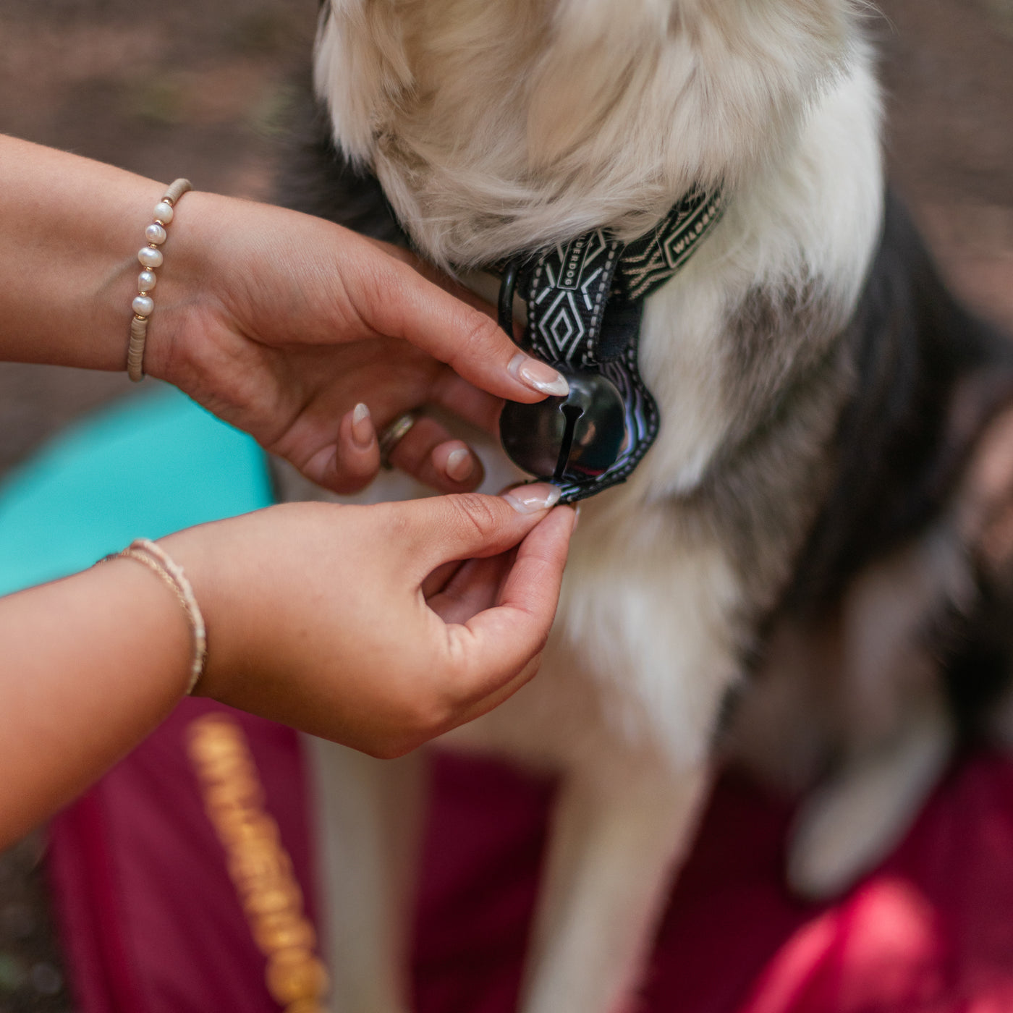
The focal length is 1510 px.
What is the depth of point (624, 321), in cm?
42.2
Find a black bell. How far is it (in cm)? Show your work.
Pixel: (567, 430)
Endpoints: (506, 451), (625, 412)
Span in the image = √((625 − 506)² + (451 − 412)²) = 125 px
Actual span ≈ 3.5 cm
Distance from the camera = focal length × actual span / span in the image = 1510 × 3.5 / 125 = 42.3 cm
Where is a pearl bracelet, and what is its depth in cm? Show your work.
Pixel: (149, 276)
Endpoints: (131, 378), (177, 179)
Span in the image = √((177 − 131)² + (378 − 179)²) = 204 px
Actual span ≈ 5.9 cm
Distance from the camera = focal length × actual span / span in the image = 1510 × 5.9 / 204 = 43.7 cm
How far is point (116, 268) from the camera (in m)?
0.445
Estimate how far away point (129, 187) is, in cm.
44.3
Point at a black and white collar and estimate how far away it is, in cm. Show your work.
Pixel: (605, 316)
Endpoints: (564, 501), (691, 192)
Span in the image = √((691 − 564)² + (501 − 192)²) = 334 px
Actual span ≈ 9.3 cm
Distance from the camera = focal length × actual span / span in the image = 1510 × 9.3 / 334 = 42.0 cm
